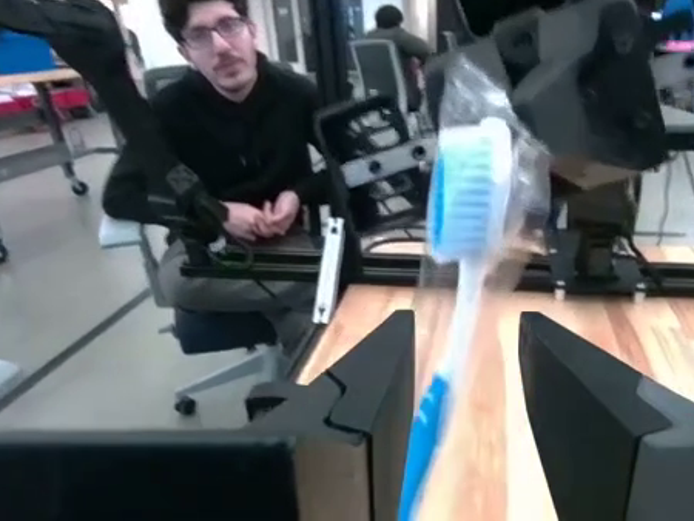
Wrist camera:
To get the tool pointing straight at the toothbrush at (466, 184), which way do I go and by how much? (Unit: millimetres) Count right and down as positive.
[-1, -32]
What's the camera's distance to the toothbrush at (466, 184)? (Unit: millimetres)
101
